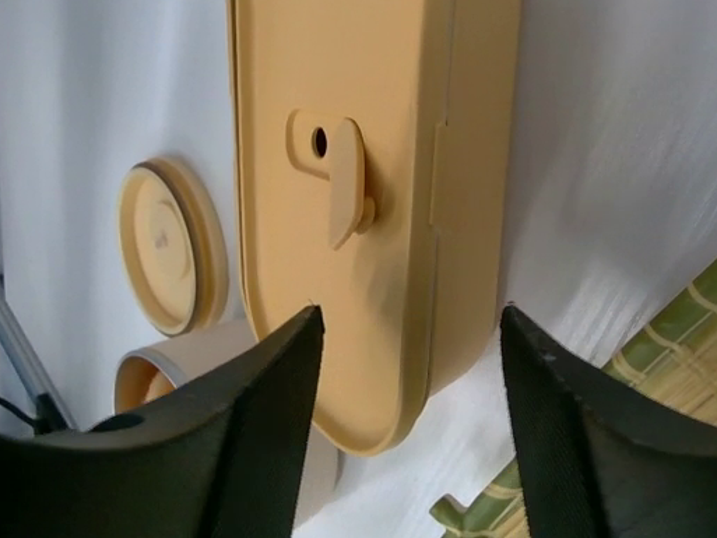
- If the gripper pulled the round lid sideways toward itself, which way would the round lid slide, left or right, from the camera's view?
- right
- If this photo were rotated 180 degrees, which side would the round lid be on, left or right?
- right
